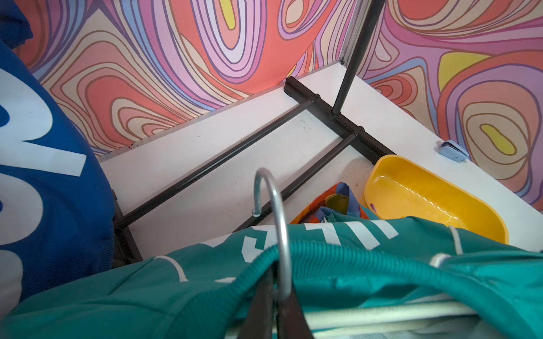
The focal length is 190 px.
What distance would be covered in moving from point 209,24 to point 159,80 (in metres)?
0.17

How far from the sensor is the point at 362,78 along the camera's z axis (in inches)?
29.48

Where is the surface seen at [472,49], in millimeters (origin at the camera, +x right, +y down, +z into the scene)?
(487, -270, 461)

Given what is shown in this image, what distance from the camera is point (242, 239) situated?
194 millimetres

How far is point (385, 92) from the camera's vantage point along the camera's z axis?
69.6 centimetres

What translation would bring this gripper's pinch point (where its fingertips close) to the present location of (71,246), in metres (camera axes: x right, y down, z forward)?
(-0.218, 0.031, 0.110)

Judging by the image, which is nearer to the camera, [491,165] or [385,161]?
[385,161]

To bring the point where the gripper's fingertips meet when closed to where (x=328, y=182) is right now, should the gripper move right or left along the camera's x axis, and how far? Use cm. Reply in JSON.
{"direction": "right", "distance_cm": 13.4}

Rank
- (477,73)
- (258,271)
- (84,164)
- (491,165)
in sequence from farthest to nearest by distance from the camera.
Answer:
(491,165) > (477,73) > (84,164) > (258,271)

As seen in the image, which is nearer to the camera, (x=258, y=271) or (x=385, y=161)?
(x=258, y=271)

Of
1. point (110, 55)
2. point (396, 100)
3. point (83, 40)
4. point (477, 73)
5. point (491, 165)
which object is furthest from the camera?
point (396, 100)

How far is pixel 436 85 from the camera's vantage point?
554 millimetres

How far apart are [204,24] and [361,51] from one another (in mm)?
353

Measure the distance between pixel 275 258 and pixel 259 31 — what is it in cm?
57.7

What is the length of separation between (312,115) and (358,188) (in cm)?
24.5

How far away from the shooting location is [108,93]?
1.354ft

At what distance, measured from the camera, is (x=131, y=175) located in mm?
445

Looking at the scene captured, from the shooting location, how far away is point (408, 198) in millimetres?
437

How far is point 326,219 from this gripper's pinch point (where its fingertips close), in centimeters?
19.8

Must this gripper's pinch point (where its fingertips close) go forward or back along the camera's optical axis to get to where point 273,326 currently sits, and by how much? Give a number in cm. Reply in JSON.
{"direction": "back", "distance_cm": 2.9}

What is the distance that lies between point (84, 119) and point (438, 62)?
0.90m

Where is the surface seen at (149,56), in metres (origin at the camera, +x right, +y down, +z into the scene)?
(-0.269, -0.226, 0.414)

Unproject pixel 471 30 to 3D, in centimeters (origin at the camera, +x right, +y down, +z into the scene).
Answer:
(47.3, -30.4, 45.0)

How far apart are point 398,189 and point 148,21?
634mm

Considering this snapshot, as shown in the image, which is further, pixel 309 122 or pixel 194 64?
pixel 309 122

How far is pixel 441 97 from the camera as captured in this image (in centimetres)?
55.8

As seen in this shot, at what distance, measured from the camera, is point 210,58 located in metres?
0.49
